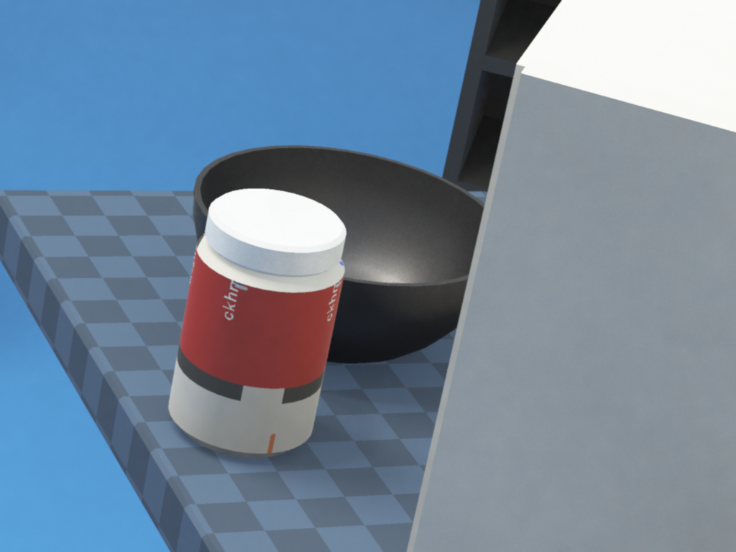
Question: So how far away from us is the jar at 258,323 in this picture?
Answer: Roughly 117 cm.

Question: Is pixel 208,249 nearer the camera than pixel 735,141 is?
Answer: No.

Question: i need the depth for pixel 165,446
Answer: Roughly 120 cm.

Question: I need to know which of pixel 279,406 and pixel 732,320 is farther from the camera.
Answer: Pixel 279,406.

